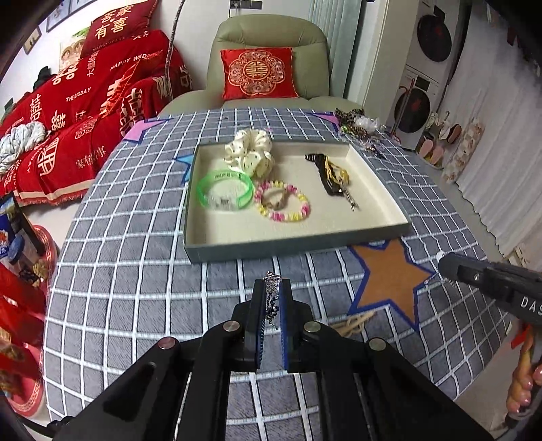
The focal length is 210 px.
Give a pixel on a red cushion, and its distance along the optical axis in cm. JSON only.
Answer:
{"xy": [259, 73], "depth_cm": 87.3}

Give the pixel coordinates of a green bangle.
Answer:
(224, 189)

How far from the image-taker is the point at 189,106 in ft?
2.267

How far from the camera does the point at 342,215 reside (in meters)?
0.279

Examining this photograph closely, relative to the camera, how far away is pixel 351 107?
2.705 ft

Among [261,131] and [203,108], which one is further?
[203,108]

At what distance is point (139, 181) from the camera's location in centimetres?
29.6

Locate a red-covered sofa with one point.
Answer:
[84,111]

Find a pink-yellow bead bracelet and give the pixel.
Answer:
(282,199)

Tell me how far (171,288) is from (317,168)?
11.24 inches

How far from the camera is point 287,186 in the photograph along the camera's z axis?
0.285 m

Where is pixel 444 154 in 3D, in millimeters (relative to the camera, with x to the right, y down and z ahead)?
(1810, -822, 1535)

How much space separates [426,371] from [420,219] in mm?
250

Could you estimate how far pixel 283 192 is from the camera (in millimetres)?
285

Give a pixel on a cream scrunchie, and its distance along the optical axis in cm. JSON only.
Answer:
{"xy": [249, 154], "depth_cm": 27.8}

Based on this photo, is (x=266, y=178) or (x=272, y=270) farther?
(x=266, y=178)

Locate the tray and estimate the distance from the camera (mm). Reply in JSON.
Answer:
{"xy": [295, 243], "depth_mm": 218}

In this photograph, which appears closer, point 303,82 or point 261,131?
point 261,131

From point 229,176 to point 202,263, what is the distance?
0.475ft

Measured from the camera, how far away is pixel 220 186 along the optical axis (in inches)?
11.52

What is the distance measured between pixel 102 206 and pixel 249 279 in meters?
0.275

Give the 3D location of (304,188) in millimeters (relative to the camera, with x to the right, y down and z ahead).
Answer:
(46, -66, 307)

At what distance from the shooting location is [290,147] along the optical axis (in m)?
0.351
